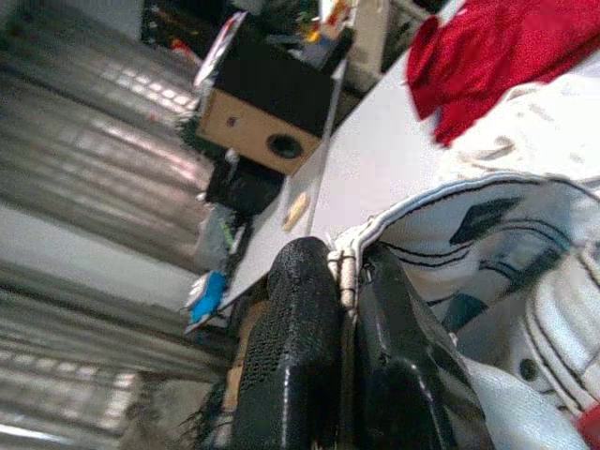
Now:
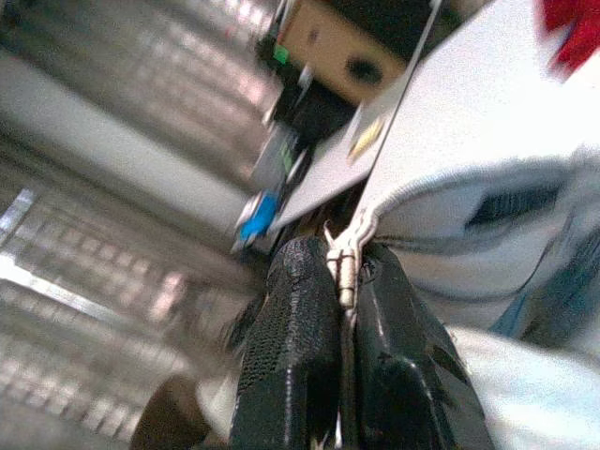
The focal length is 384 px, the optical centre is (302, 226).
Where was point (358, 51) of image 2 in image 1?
[275, 131]
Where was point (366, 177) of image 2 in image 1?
hidden
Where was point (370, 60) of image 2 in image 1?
[287, 138]
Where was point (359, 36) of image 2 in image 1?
[274, 118]
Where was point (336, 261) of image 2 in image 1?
on the gripper
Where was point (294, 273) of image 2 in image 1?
on the gripper
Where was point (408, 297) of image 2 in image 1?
on the gripper
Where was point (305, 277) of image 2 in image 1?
on the gripper
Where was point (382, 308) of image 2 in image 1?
on the gripper
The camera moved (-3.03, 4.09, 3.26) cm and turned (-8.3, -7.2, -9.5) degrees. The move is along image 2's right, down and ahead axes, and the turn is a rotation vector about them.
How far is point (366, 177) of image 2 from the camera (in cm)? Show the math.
Match in image 1: hidden, so can't triangulate
Estimated depth ≈ 90.7 cm
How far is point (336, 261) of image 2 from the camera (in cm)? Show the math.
Match in image 1: it moves with the camera, so can't triangulate
Estimated depth ≈ 7.5 cm
